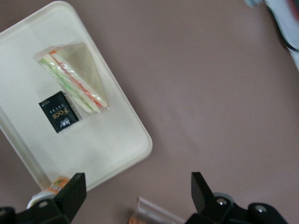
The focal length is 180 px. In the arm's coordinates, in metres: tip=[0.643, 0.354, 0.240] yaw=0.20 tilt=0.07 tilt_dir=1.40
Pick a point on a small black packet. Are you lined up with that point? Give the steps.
Small black packet: at (58, 112)
Going straight down, the gripper lands at: (145, 129)
Gap right in the image ≈ -0.175 m
Gap up in the image ≈ 0.045 m
Image right, in the arm's axes = (cos(yaw), sin(yaw)) = (cos(0.20), sin(0.20)) = (0.980, 0.199)
Image up, in the arm's axes = (-sin(yaw), cos(yaw)) = (-0.199, 0.980)
Move = gap right * image right + gap up * image up = -0.175 * (0.980, 0.199) + 0.045 * (-0.199, 0.980) = (-0.180, 0.009) m
Goal = tip + move = (0.643, 0.354) + (-0.180, 0.009) = (0.463, 0.363) m
Distance to move = sqrt((-0.180)^2 + 0.009^2) = 0.180 m
Lined up (within 0.02 m)? 0.180 >= 0.02, so no
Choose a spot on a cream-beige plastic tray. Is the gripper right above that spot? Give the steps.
Cream-beige plastic tray: at (108, 149)
Going straight down, the gripper lands at: (145, 129)
Gap right in the image ≈ -0.083 m
Gap up in the image ≈ -0.043 m
Image right, in the arm's axes = (cos(yaw), sin(yaw)) = (cos(0.20), sin(0.20)) = (0.980, 0.199)
Image up, in the arm's axes = (-sin(yaw), cos(yaw)) = (-0.199, 0.980)
Move = gap right * image right + gap up * image up = -0.083 * (0.980, 0.199) + (-0.043) * (-0.199, 0.980) = (-0.073, -0.059) m
Goal = tip + move = (0.643, 0.354) + (-0.073, -0.059) = (0.570, 0.295) m
Distance to move = sqrt((-0.073)^2 + (-0.059)^2) = 0.094 m
Lined up (within 0.02 m)? 0.094 >= 0.02, so no
